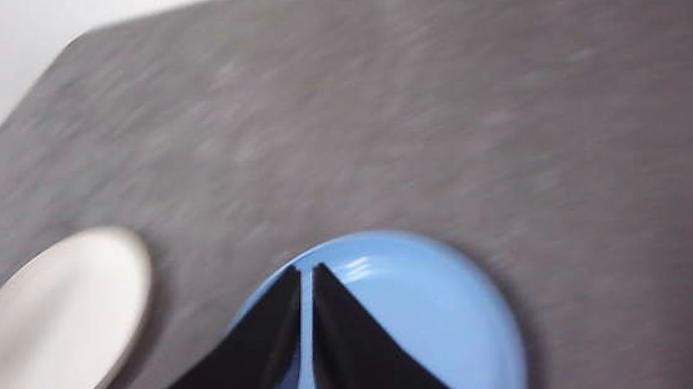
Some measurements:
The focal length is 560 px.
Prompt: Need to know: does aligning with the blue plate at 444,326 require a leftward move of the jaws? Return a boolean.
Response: False

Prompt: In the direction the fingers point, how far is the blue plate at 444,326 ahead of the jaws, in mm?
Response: Around 190 millimeters

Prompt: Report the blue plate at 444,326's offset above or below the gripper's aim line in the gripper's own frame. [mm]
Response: 163 millimeters down

